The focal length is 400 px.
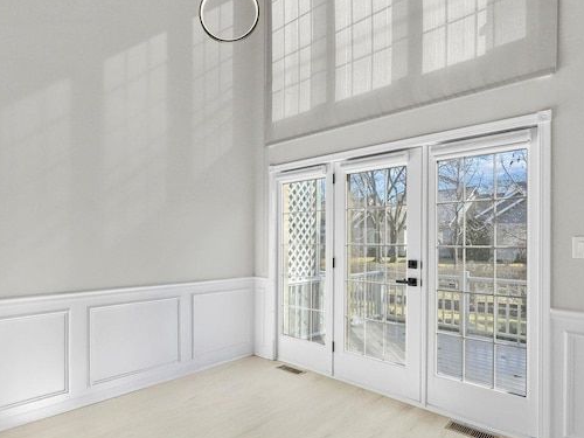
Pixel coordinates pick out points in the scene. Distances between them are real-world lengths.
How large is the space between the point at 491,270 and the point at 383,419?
1.32 m

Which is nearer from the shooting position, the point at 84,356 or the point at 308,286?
the point at 84,356

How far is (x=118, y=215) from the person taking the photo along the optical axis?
344cm

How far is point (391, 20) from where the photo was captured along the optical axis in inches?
127

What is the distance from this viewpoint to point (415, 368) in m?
3.04

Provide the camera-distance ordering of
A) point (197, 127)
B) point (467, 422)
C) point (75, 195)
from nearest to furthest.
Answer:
point (467, 422), point (75, 195), point (197, 127)

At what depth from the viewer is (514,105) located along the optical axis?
257 centimetres

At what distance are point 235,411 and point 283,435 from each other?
522mm

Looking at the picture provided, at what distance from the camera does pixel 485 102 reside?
2704 millimetres

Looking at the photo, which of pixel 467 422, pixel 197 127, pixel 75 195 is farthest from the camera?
pixel 197 127

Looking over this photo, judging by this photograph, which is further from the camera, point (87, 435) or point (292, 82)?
point (292, 82)

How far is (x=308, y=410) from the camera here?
3028 millimetres

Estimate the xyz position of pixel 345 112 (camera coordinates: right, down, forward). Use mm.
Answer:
(476, -940, 3553)

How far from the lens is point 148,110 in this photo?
144 inches

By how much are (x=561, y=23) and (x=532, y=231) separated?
127 cm

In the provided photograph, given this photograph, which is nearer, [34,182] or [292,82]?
[34,182]

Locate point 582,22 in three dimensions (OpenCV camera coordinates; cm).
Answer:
(171, -115, 231)

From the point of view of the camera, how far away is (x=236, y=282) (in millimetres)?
4266

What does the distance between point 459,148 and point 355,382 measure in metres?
2.14

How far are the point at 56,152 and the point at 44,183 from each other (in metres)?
0.26

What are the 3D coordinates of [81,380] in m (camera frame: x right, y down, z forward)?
(-1.66, 1.28, 3.19)

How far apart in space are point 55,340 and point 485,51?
374cm

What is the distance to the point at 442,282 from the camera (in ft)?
9.59
